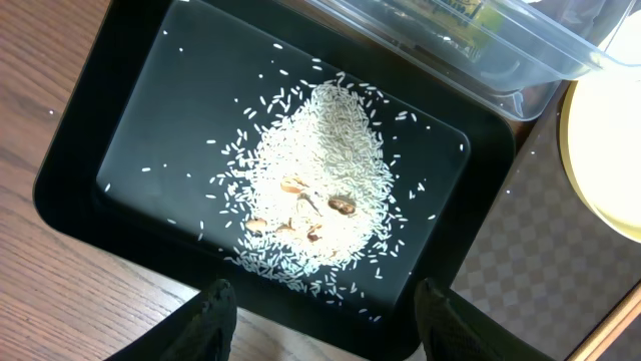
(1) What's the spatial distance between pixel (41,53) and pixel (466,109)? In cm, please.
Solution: 30.7 centimetres.
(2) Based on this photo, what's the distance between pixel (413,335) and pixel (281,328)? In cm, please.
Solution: 10.2 centimetres.
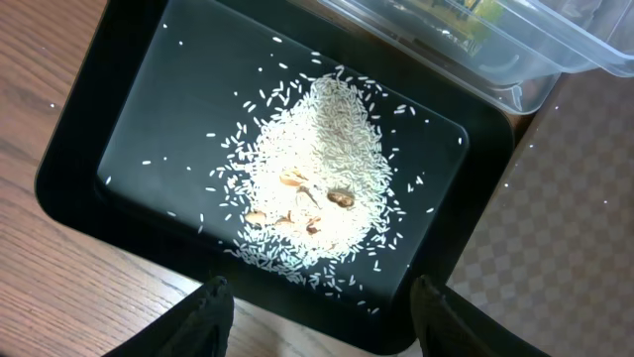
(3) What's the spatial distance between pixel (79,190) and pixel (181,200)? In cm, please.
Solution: 6.9 centimetres.
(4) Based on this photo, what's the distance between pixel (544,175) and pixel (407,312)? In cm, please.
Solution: 15.6 centimetres.
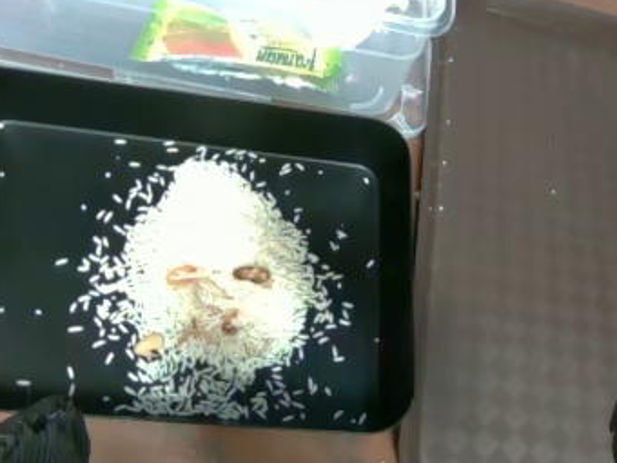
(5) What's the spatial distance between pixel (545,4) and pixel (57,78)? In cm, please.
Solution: 38.1 centimetres.
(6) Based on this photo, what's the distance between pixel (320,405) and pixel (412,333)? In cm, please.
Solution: 6.5 centimetres.
